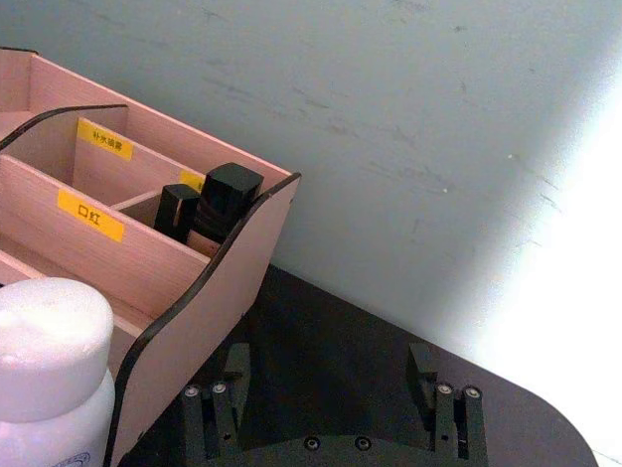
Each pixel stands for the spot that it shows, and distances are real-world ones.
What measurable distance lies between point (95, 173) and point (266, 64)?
0.19 metres

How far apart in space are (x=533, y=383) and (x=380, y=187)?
0.27 meters

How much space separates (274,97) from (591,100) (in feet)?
0.92

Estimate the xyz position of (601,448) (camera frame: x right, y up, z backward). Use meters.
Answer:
(0.321, -0.238, -0.430)

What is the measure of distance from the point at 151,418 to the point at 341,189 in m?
0.27

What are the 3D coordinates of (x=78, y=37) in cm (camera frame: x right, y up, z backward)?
(-25.8, 21.9, -43.1)

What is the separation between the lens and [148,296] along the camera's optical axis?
25.0 cm

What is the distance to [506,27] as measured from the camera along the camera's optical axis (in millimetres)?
321

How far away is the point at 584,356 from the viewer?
1.312ft

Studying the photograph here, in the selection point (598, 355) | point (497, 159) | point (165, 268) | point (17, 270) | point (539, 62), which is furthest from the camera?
point (598, 355)

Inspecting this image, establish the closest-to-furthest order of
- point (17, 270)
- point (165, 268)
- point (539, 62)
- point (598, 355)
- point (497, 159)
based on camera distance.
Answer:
point (17, 270) → point (165, 268) → point (539, 62) → point (497, 159) → point (598, 355)

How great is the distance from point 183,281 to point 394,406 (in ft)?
0.68

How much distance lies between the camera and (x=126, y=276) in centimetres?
25.0

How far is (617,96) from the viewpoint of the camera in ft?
1.04

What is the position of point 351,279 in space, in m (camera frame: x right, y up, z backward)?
(0.045, -0.052, -0.442)

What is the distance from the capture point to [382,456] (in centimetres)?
9.9

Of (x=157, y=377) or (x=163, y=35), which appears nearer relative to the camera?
(x=157, y=377)

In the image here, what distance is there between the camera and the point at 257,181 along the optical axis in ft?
0.83

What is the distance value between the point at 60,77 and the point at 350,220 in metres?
0.30

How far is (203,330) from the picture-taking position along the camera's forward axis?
0.25 m

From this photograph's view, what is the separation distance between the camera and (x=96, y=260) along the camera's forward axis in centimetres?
25.3

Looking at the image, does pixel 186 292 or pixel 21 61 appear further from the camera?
pixel 21 61

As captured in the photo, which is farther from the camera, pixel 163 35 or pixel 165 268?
pixel 163 35
